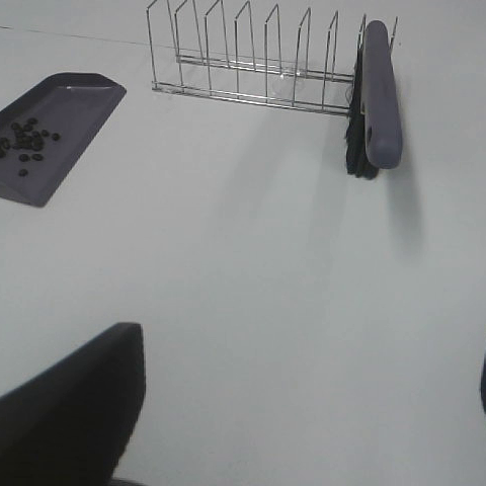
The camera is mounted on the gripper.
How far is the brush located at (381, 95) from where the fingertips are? approx 377 millimetres
